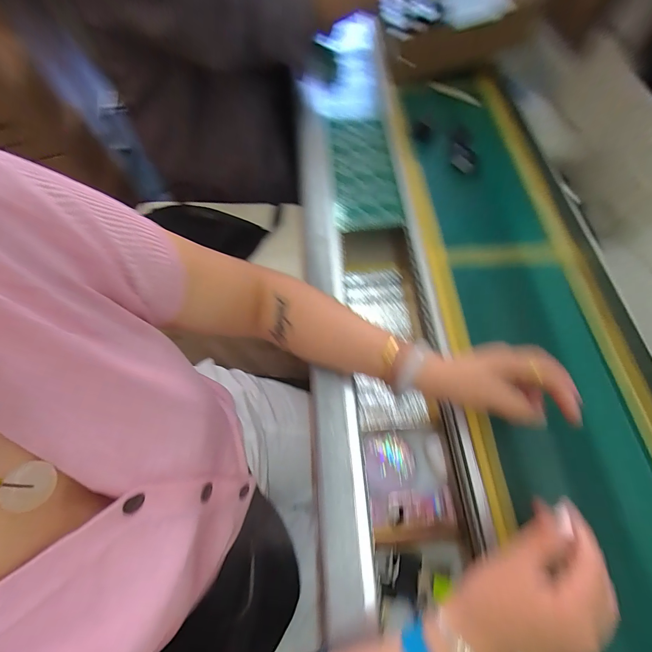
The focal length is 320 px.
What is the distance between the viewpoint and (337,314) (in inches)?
13.78

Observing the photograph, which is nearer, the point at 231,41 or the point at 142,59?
the point at 231,41

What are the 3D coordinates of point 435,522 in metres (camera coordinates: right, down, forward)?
(0.126, 0.226, 0.372)

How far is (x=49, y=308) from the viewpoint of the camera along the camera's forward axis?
19.2 centimetres

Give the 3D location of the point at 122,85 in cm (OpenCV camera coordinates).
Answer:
(-46.2, -54.5, 73.6)

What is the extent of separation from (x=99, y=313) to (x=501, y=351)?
326 millimetres

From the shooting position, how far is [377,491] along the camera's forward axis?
0.393 metres

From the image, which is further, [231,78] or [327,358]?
[231,78]

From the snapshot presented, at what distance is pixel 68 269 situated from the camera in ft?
0.658

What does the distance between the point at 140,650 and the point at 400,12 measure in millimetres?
1067

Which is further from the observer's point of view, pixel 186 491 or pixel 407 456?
pixel 407 456

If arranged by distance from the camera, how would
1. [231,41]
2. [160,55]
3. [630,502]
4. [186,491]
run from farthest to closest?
[160,55] > [231,41] > [630,502] > [186,491]

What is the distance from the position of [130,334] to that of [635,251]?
658mm

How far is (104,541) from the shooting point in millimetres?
206

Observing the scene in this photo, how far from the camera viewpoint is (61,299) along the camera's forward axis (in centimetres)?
19.8

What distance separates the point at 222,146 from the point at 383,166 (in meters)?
0.509

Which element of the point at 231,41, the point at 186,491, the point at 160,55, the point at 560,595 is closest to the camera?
the point at 560,595

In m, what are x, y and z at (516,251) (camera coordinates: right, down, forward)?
(0.256, -0.100, 0.435)

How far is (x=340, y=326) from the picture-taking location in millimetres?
348

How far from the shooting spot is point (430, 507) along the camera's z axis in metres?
0.381

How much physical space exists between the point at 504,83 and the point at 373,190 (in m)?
0.364

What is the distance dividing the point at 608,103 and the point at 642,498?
0.636m

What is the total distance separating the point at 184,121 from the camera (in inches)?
30.54
